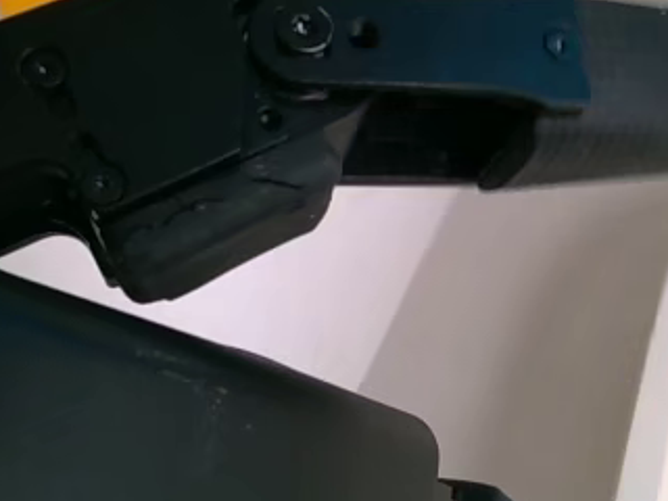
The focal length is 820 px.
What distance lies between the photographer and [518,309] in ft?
2.512

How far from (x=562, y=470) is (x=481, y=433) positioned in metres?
0.073

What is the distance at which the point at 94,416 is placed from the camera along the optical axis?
0.208 feet

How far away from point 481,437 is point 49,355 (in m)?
0.672

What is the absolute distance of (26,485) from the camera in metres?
0.059

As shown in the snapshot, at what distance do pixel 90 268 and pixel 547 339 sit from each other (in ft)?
1.635

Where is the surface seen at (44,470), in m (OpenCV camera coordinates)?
(-0.021, 0.016, 0.060)

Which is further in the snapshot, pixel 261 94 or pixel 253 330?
pixel 253 330

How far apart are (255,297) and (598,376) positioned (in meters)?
0.365

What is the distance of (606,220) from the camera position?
0.811 meters

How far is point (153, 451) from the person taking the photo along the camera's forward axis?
0.067 meters

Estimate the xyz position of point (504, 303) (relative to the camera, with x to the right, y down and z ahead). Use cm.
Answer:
(16.1, 5.0, 77.2)

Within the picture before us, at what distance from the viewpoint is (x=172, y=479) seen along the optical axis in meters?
0.068

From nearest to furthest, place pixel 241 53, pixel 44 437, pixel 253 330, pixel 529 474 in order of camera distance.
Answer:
1. pixel 44 437
2. pixel 241 53
3. pixel 253 330
4. pixel 529 474

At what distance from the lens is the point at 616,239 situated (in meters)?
0.798

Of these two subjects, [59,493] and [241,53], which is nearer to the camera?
[59,493]

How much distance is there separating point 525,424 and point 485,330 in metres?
0.097

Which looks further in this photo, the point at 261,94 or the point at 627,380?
the point at 627,380

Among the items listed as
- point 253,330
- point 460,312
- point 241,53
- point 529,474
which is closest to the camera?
point 241,53

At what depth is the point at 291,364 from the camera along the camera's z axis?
579 mm

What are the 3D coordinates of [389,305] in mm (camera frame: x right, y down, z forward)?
(51, 50, 748)

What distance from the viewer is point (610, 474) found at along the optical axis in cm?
67.0

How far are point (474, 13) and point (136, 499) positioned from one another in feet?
0.211
